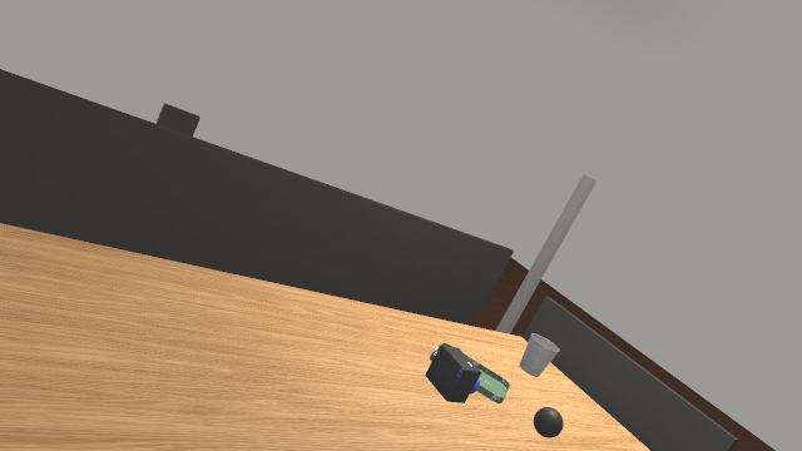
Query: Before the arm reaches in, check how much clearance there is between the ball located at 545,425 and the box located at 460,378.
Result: 14.3 cm
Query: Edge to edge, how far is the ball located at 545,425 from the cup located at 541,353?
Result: 25.8 cm
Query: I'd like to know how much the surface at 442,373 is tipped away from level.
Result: 90 deg
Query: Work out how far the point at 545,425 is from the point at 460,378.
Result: 19.6 cm
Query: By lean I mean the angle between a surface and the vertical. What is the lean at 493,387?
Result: 86 deg
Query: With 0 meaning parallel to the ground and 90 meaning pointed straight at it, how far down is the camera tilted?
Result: 11 deg
